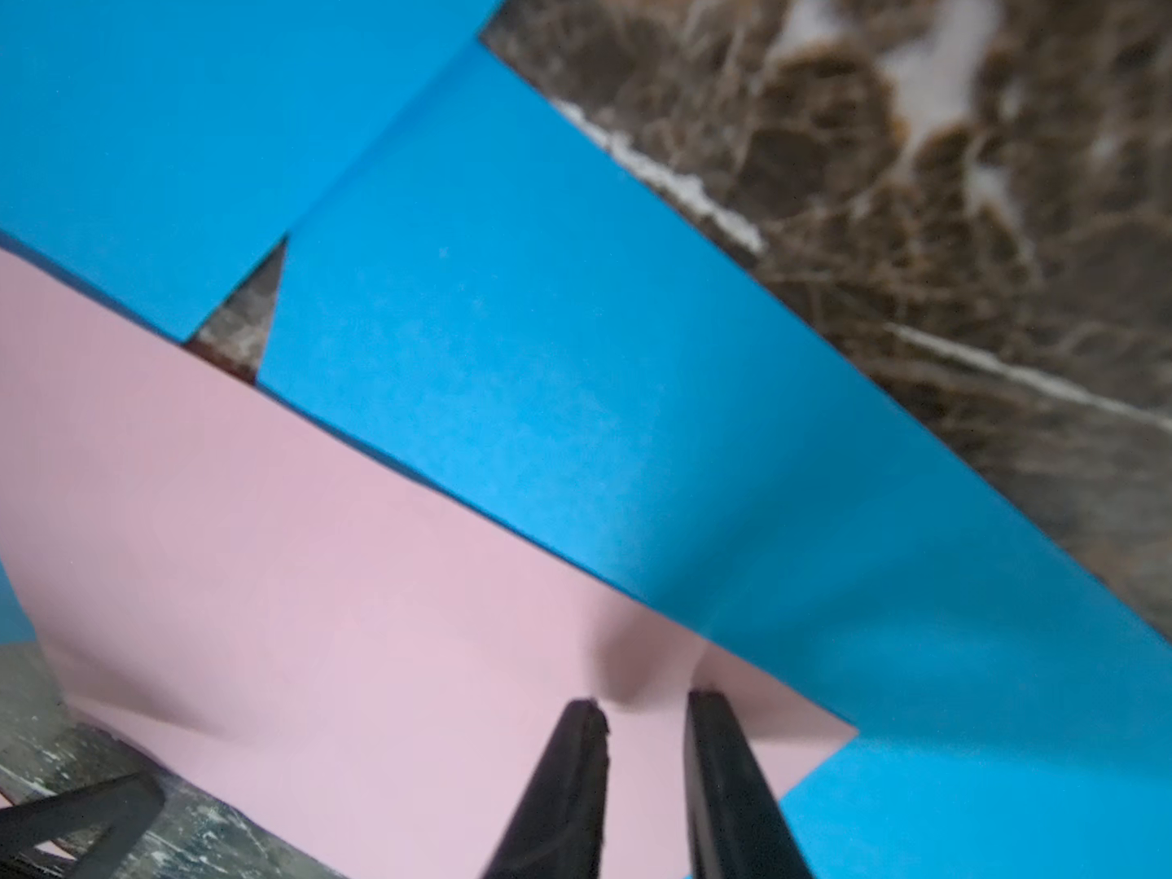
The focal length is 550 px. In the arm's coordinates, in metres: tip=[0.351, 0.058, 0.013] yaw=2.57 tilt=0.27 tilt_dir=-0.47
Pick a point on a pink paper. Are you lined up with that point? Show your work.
Pink paper: at (291, 621)
Spot straight below the gripper: (650, 709)
Offset right in the image ≈ -0.075 m
Offset up in the image ≈ 0.003 m
Image right, in the arm's axes = (cos(yaw), sin(yaw)) = (cos(2.57), sin(2.57)) = (-0.841, 0.541)
Image up, in the arm's axes = (-sin(yaw), cos(yaw)) = (-0.541, -0.841)
Move = offset right · image right + offset up · image up = -0.075 · (-0.841, 0.541) + 0.003 · (-0.541, -0.841) = (0.061, -0.043) m
Target = tip + move = (0.351, 0.058) + (0.061, -0.043) = (0.412, 0.015) m
Distance to move = √(0.061² + (-0.043)²) = 0.075 m
Lined up (within 0.02 m)? 0.075 ≥ 0.02, so no
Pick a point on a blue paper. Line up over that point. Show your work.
Blue paper: at (129, 92)
Spot straight below the gripper: (650, 709)
Offset right in the image ≈ -0.066 m
Offset up in the image ≈ 0.090 m
Image right, in the arm's axes = (cos(yaw), sin(yaw)) = (cos(2.57), sin(2.57)) = (-0.841, 0.541)
Image up, in the arm's axes = (-sin(yaw), cos(yaw)) = (-0.541, -0.841)
Move = offset right · image right + offset up · image up = -0.066 · (-0.841, 0.541) + 0.090 · (-0.541, -0.841) = (0.007, -0.111) m
Target = tip + move = (0.351, 0.058) + (0.007, -0.111) = (0.358, -0.053) m
Distance to move = √(0.007² + (-0.111)²) = 0.111 m
Lined up to begin with (within 0.02 m)? 0.111 ≥ 0.02, so no
